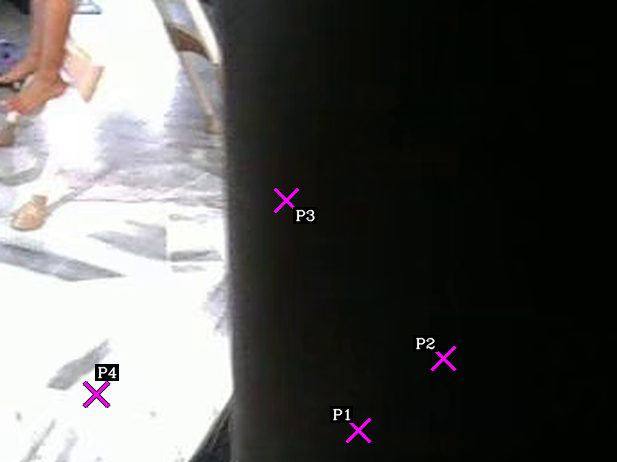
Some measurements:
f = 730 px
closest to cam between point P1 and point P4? Point P1
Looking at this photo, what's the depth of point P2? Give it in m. Approximately 0.056m
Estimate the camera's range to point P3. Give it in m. Approximately 0.055m
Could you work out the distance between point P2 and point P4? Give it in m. Approximately 1.222m
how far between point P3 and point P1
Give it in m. Approximately 0.020m
